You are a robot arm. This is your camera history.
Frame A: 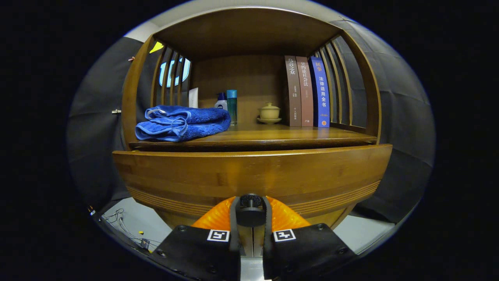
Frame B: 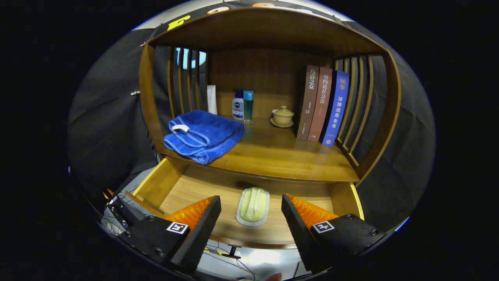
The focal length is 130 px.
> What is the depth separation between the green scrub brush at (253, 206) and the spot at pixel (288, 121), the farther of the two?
By about 16.9cm.
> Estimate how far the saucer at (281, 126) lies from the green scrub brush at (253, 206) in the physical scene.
32.3cm
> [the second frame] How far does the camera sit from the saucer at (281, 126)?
45.4cm from the camera.
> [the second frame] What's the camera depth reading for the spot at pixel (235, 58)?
About 40.7cm.
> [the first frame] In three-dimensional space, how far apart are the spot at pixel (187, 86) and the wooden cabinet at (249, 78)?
I get 26.4cm.
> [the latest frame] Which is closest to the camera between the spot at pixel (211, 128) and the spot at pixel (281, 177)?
The spot at pixel (281, 177) is nearer the lens.
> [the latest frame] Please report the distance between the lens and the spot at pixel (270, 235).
Around 21.5cm.
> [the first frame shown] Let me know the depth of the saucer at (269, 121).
42.0cm from the camera.
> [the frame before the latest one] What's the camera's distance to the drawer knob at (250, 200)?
12.9cm, roughly.
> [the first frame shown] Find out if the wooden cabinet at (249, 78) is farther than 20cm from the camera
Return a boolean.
true
